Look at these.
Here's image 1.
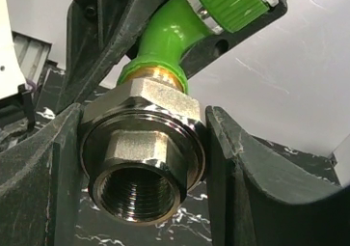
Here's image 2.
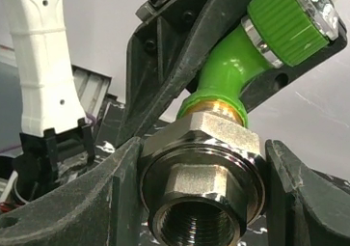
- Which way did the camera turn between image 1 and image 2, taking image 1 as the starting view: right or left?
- Left
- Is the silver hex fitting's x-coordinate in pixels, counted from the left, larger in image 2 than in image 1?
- Yes
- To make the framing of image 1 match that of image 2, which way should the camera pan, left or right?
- Left
